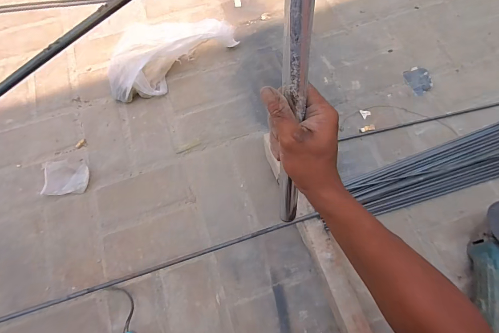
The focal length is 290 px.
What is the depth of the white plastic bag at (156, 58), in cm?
74.7
